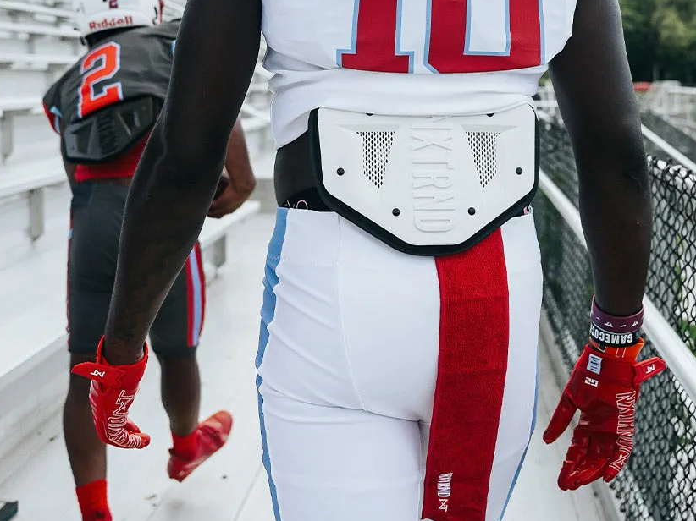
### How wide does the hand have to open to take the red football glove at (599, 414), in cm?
11.8cm

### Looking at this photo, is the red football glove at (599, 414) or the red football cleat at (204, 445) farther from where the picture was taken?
the red football cleat

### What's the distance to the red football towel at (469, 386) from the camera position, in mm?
1597mm

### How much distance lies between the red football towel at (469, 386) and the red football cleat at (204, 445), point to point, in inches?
68.5in

